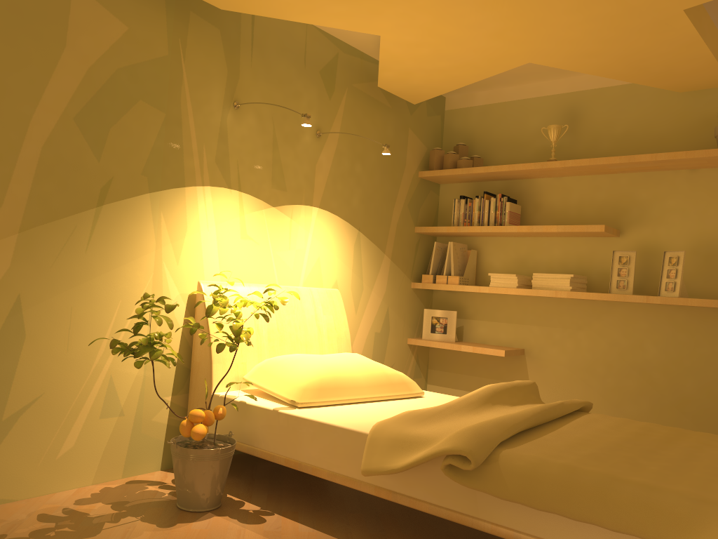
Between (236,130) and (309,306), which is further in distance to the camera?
(309,306)

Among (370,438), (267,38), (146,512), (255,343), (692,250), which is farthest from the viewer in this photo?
(692,250)

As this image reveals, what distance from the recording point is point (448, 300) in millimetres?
4603

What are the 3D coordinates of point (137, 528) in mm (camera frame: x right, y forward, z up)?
(-792, 2220, -922)

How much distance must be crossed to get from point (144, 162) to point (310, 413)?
4.36 feet

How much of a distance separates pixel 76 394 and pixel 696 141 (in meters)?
3.55

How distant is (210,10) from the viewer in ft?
9.90

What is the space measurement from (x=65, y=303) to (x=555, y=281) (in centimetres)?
274

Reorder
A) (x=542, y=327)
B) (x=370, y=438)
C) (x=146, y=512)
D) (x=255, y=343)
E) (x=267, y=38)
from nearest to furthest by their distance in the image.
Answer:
(x=370, y=438), (x=146, y=512), (x=255, y=343), (x=267, y=38), (x=542, y=327)

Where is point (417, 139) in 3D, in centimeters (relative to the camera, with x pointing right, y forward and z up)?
(42, 445, 93)

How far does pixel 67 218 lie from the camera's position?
251 centimetres

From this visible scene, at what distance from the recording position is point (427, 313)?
14.5 ft

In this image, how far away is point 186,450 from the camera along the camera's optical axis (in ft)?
7.80

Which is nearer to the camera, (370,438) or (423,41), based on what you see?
(370,438)

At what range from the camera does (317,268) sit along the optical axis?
3.68m

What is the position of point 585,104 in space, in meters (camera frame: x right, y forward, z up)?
(1.48, 4.06, 1.08)

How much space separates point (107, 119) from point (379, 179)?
1.92 m

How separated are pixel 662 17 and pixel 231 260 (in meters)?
2.27

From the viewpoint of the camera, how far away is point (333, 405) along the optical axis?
9.01 ft

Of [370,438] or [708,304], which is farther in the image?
[708,304]

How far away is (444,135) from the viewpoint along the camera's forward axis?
471 cm

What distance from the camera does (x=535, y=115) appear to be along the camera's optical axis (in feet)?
14.0

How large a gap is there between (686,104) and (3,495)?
3.99 meters
